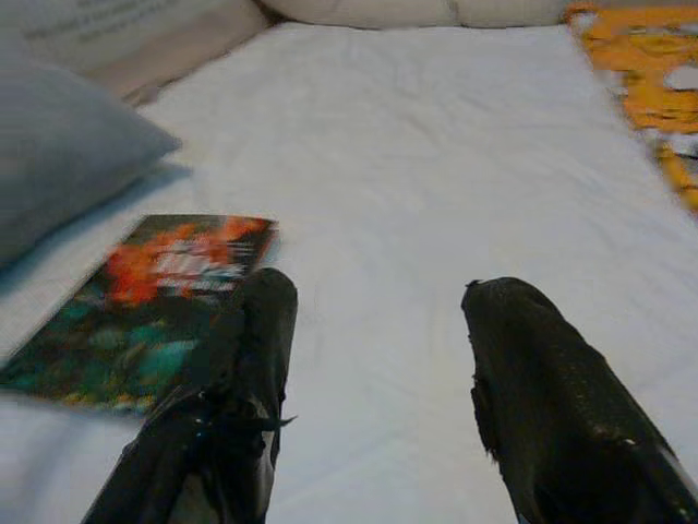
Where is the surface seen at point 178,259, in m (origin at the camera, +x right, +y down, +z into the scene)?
(-0.145, -0.003, 0.375)

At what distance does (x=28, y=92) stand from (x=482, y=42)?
0.80m

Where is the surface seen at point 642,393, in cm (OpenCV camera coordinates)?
(19.1, 8.5, 29.0)

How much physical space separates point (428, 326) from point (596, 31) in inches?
33.23

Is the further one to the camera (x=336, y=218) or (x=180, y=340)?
(x=336, y=218)

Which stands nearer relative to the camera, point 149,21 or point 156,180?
point 156,180

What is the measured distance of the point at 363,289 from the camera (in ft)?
1.21

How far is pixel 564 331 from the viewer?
2.88 inches

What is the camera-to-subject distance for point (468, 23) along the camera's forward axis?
3.238ft

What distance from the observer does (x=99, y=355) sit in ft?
1.01

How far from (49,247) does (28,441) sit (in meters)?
0.20

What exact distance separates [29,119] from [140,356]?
0.771ft

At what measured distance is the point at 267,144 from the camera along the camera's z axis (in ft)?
1.88

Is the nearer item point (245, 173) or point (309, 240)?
point (309, 240)

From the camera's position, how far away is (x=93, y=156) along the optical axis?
417 mm

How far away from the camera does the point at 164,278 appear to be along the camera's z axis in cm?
35.9

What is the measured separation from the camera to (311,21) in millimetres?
1033

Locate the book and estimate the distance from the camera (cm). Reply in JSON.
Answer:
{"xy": [142, 294], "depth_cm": 34.9}
